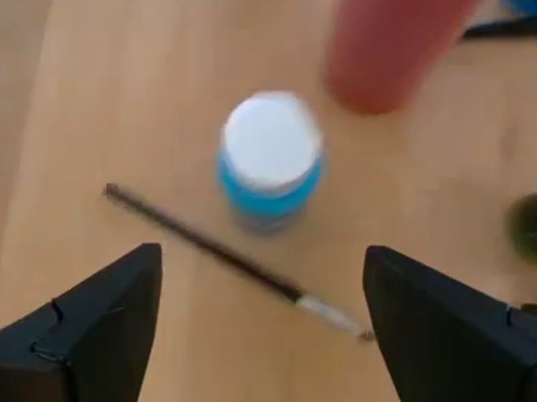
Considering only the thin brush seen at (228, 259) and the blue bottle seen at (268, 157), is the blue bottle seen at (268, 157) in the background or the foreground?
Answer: The foreground.
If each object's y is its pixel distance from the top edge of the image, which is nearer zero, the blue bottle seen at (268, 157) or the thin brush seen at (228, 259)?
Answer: The blue bottle.
